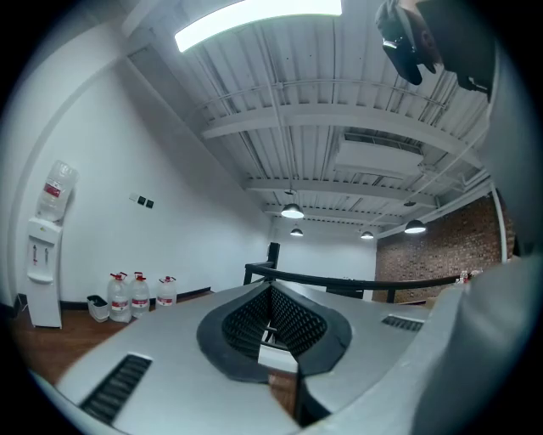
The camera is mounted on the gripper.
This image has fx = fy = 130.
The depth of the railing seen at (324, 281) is 99 centimeters.
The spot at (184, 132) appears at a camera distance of 150 centimeters.
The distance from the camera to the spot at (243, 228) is 362 centimeters.
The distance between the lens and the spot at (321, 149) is 208 centimeters.
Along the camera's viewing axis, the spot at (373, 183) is 251 centimeters out.
